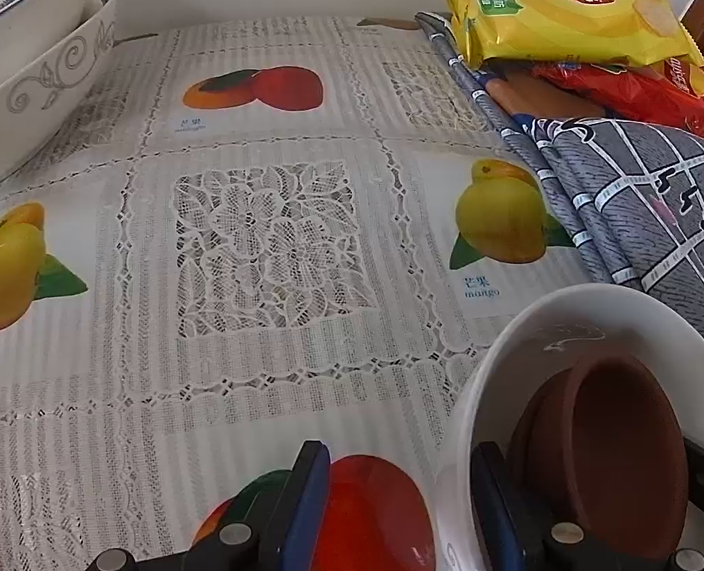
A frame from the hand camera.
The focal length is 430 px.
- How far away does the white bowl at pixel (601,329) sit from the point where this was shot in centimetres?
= 12.1
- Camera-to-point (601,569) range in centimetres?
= 5.4
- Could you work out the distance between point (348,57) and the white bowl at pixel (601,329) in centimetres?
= 24.4
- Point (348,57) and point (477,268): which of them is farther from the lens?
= point (348,57)
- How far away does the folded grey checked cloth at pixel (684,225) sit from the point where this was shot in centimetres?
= 18.4
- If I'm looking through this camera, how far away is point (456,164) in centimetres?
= 21.5
